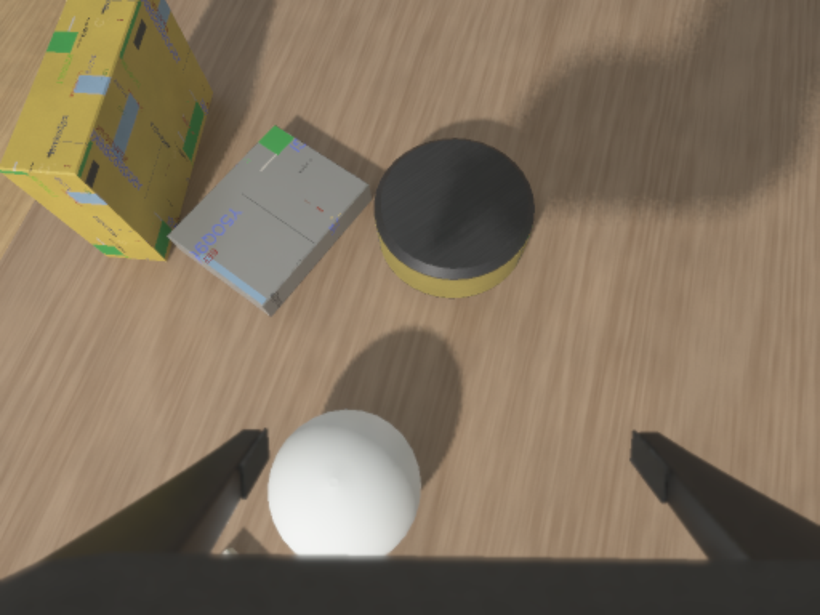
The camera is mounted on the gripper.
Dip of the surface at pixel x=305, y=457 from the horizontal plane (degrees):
30
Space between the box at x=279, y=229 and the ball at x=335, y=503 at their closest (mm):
71
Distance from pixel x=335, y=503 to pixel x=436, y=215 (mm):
151
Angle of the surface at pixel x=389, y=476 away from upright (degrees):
49
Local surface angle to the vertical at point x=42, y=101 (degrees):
90
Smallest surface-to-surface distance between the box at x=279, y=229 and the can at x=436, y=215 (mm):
9
